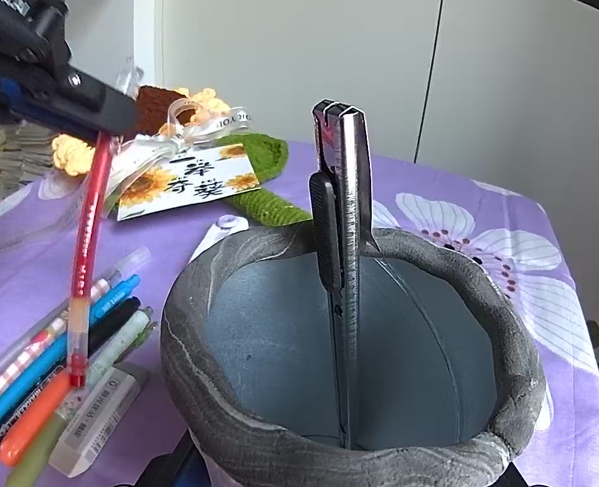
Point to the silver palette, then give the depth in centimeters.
The camera can't see the silver palette from here.
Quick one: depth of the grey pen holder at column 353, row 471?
Seen from the camera, the grey pen holder at column 353, row 471 lies at a depth of 5.1 cm.
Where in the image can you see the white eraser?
column 98, row 421
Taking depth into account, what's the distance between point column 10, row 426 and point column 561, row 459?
Going straight from point column 10, row 426 to point column 561, row 459 covers 26.3 cm.
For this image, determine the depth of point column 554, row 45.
The estimated depth of point column 554, row 45 from the camera is 45.6 cm.
